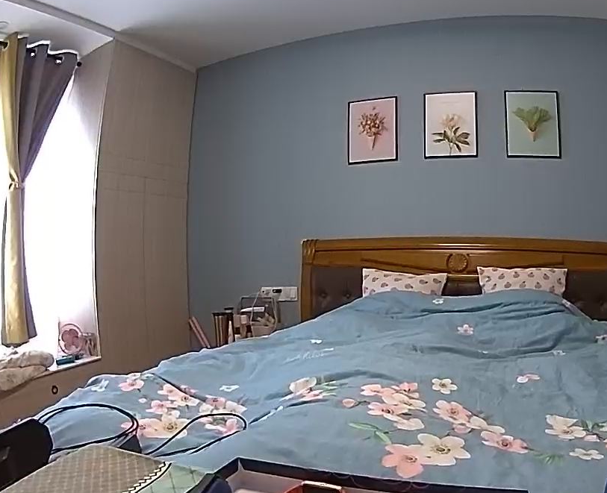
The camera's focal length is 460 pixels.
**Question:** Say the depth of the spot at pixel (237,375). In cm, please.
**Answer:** about 130.9 cm

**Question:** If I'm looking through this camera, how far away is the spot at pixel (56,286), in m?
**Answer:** about 2.465 m

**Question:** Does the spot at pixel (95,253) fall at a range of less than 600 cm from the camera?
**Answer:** yes

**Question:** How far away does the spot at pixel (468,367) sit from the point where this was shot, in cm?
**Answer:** about 118.1 cm

